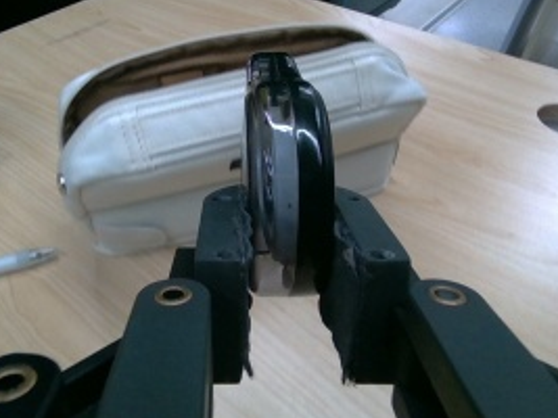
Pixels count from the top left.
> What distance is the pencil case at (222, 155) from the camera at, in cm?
22.3 centimeters
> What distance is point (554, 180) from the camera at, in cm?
34.6 centimeters
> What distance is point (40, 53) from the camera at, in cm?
46.0 centimeters
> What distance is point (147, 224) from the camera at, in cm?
26.2 centimeters
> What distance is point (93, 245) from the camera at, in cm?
28.7 centimeters
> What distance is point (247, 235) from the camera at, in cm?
8.7 centimeters
